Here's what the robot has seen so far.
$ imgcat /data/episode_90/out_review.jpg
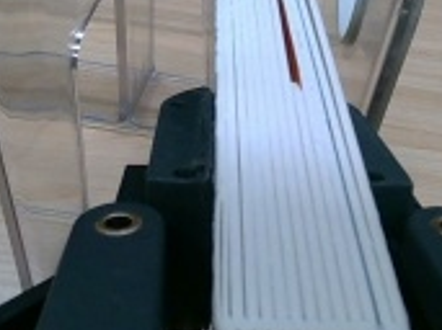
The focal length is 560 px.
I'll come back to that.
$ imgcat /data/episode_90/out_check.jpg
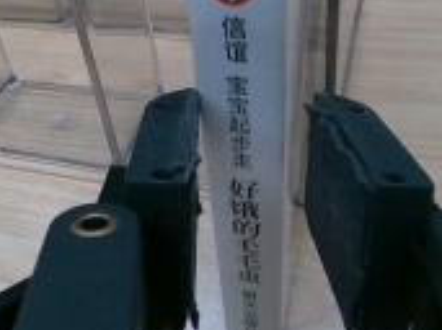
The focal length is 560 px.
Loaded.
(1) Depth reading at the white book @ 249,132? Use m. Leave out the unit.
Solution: 0.097
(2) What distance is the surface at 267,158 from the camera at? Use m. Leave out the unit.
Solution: 0.100
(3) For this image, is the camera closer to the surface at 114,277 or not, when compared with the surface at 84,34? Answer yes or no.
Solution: Yes.
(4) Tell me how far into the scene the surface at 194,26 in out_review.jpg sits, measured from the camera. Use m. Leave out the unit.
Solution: 0.313
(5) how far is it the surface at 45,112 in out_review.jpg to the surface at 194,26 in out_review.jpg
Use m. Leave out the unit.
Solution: 0.180
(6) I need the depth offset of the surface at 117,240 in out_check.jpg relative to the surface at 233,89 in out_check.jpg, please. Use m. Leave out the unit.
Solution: -0.023
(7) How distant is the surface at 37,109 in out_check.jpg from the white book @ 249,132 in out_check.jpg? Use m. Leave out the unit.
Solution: 0.187
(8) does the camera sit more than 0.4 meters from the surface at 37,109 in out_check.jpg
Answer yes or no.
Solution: No.
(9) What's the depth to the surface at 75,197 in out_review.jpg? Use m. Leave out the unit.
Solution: 0.185
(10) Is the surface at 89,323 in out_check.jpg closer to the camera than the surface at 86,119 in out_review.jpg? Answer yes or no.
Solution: Yes.
